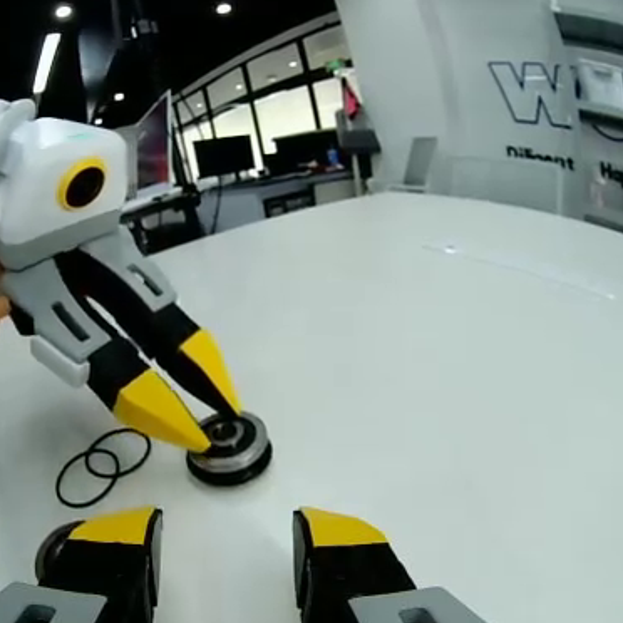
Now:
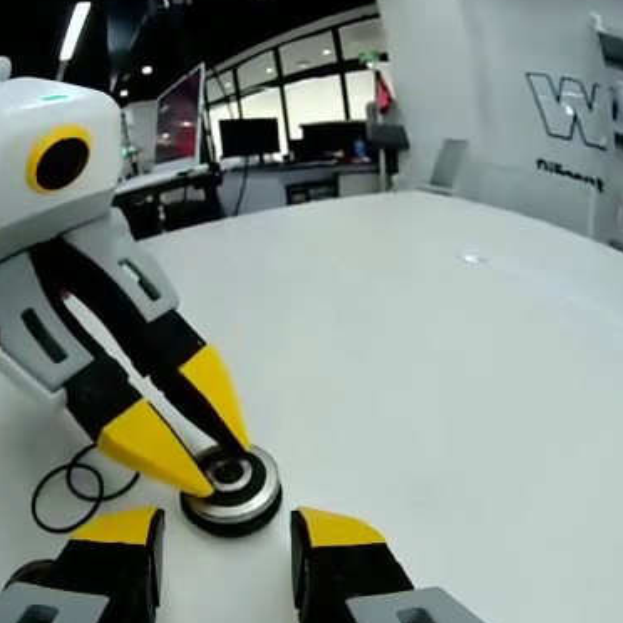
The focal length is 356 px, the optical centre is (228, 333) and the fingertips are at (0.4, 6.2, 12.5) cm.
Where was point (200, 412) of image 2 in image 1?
[199, 384]
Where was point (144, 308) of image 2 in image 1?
[150, 302]
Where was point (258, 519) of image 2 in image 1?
[250, 469]
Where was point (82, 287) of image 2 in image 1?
[97, 288]
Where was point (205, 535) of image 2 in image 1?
[208, 490]
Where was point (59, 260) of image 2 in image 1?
[78, 266]
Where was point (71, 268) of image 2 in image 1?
[87, 273]
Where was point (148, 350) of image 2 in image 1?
[154, 335]
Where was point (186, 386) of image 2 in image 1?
[187, 361]
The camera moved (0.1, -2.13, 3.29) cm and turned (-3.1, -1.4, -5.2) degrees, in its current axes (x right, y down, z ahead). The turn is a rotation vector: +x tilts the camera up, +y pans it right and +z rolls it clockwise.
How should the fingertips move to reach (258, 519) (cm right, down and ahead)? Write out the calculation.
In image 1: (250, 469)
Lens distortion: too large to triangulate
Depth by eye ≈ 12.7 cm
Right of the camera ≈ 1.2 cm
Down from the camera ≈ 7.4 cm
Offset = (right, down, depth) - fingertips = (1.2, 7.4, 12.7) - (0.4, 6.2, 12.5) = (0.8, 1.2, 0.2) cm
Between the fingers? maybe
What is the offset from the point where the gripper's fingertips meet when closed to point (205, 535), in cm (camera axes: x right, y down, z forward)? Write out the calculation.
In image 1: (208, 490)
Lens distortion: too large to triangulate
Depth by eye ≈ 13.5 cm
Right of the camera ≈ -1.0 cm
Down from the camera ≈ 8.7 cm
Offset = (right, down, depth) - fingertips = (-1.0, 8.7, 13.5) - (0.4, 6.2, 12.5) = (-1.4, 2.5, 1.0) cm
Between the fingers? no
